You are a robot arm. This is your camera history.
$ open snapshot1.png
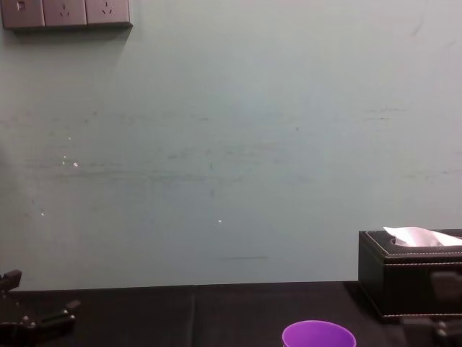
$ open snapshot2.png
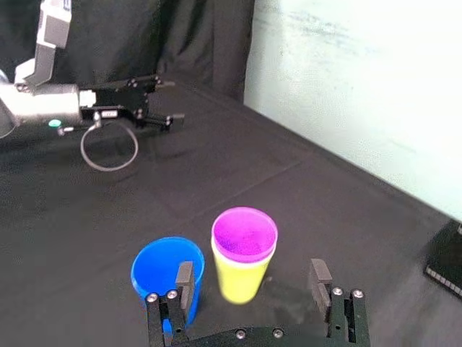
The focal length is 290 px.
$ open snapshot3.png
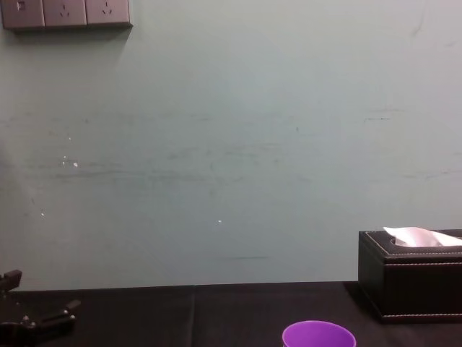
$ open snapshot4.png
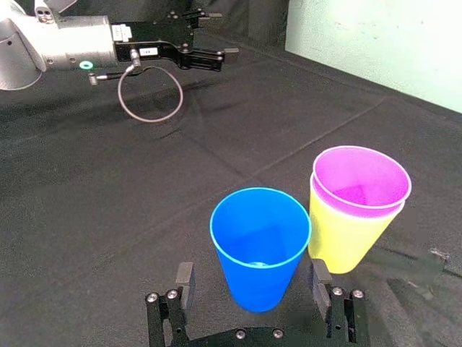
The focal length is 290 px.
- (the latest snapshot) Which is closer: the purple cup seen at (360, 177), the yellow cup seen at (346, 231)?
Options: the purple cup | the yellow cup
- the yellow cup
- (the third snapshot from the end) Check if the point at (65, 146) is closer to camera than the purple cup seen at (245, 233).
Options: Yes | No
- No
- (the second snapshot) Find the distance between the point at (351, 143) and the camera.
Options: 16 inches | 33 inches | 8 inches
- 33 inches
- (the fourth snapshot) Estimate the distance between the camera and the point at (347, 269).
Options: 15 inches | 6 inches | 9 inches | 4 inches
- 9 inches
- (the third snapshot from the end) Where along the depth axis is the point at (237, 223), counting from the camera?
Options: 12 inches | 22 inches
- 12 inches
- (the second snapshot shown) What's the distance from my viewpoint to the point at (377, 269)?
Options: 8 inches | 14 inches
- 14 inches
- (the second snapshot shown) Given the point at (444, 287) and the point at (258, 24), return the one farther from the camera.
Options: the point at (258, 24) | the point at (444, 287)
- the point at (258, 24)
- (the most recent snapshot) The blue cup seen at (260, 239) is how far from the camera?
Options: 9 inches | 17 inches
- 9 inches
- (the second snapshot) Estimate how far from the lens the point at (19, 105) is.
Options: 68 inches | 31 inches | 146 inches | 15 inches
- 15 inches
